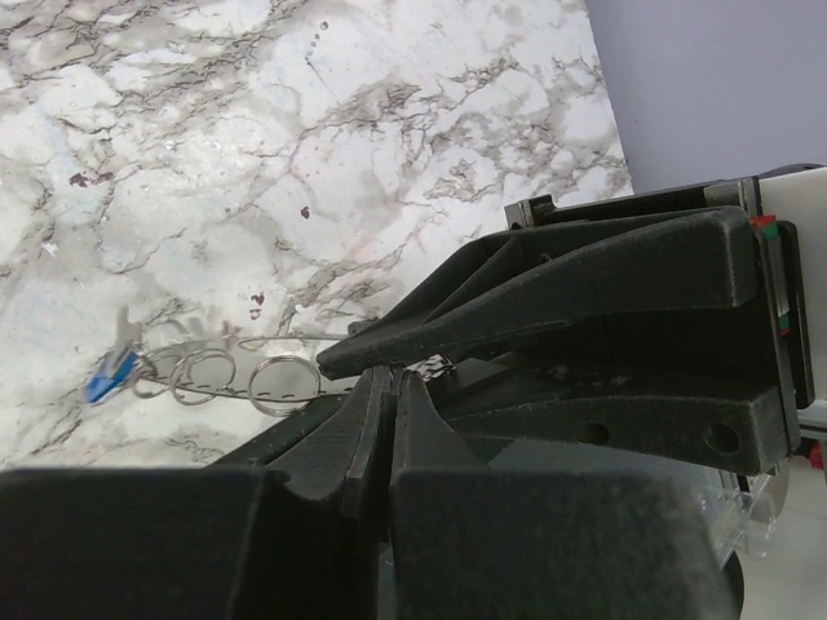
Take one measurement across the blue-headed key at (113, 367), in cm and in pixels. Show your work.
Actual size ≈ 5.5 cm
Endpoints: (99, 402), (133, 323)
Size in pixels = sqrt((133 - 99)^2 + (402 - 323)^2) = 86 px
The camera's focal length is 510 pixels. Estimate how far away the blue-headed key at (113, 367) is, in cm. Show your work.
Depth = focal length * actual size / size in pixels = 510 * 5.5 / 86 = 32.6 cm
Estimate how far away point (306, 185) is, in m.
0.405
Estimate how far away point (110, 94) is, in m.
0.325
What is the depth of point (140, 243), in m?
0.336
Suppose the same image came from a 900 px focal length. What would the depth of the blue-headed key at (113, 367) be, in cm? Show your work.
Depth = focal length * actual size / size in pixels = 900 * 5.5 / 86 = 57.6 cm
